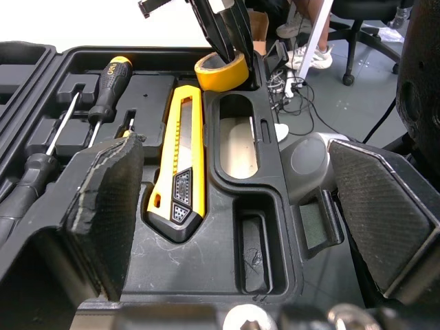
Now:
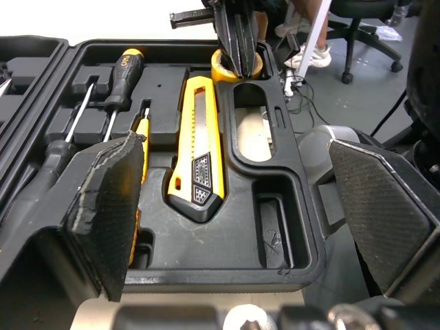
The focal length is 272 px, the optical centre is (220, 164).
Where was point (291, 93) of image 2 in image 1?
[291, 95]
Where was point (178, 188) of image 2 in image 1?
[157, 205]
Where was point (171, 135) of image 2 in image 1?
[154, 148]
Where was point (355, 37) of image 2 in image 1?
[356, 38]
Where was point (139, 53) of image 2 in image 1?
[127, 60]
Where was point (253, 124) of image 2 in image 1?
[241, 135]
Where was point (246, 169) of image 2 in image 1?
[227, 186]
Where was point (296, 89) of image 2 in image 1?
[297, 90]
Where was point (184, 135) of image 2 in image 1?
[167, 149]
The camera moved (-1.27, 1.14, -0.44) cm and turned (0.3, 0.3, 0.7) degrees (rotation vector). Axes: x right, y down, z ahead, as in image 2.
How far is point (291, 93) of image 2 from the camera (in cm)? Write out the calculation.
Match in image 1: (291, 95)
Lens distortion: small
With the camera's turn undone = (291, 95) rotated by (-0.3, -0.3, -0.7) degrees = (289, 96)
Parallax in y = 96 - 93 = 3 px, too small to triangulate
Depth: about 130.3 cm
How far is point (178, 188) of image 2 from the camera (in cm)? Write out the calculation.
Match in image 1: (157, 205)
Lens distortion: small
With the camera's turn undone = (157, 205) rotated by (-0.3, -0.3, -0.7) degrees = (156, 207)
Parallax in x = 156 - 178 = -22 px
Pixels from centre = 156 - 220 = -64 px
Depth = (focal length * move right - pixels from centre * move ahead) / parallax = (272 * (-1.27) - (-64) * (-0.44)) / (-22) = (-345.44 - 28.16) / (-22) = -373.6 / (-22) = 17.0 cm
